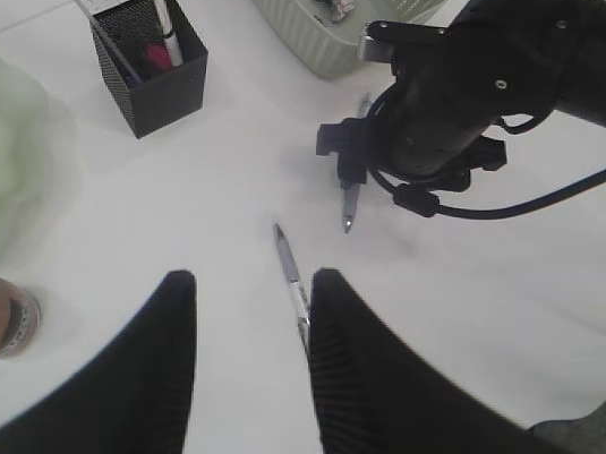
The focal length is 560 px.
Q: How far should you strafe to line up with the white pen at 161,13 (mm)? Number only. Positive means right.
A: -74
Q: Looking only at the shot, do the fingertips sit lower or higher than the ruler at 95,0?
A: lower
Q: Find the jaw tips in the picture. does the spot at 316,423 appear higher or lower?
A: lower
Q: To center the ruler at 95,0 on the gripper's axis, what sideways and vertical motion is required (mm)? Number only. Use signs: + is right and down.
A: -121, -35
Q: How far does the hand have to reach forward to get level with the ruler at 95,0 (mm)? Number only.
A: 352
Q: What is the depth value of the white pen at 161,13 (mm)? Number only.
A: 462
